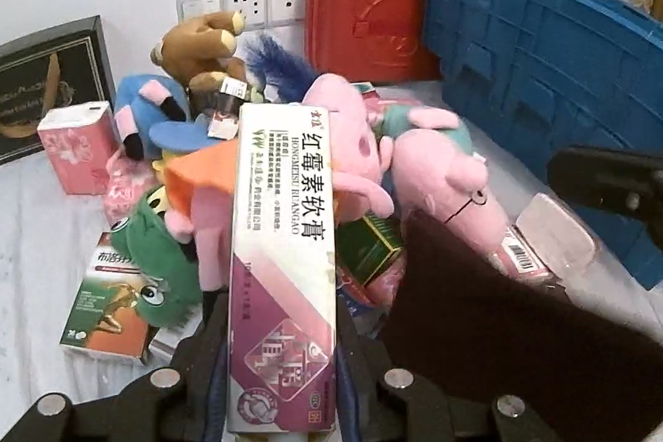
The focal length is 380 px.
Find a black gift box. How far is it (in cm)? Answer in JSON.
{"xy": [0, 92], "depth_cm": 44.5}
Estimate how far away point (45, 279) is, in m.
0.360
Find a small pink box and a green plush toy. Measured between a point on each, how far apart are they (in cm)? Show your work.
Small pink box: pixel (79, 139), depth ≈ 39.5 cm
Green plush toy: pixel (140, 236), depth ≈ 29.4 cm
Gap in the image plane ≈ 16.0 cm
Depth gap = 39.5 - 29.4 = 10.1 cm
Total distance = √(gap in the image plane² + depth gap²) = √(16.0² + 10.1²) = 18.9 cm
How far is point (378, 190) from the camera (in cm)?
23.5
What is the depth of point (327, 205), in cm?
11.0
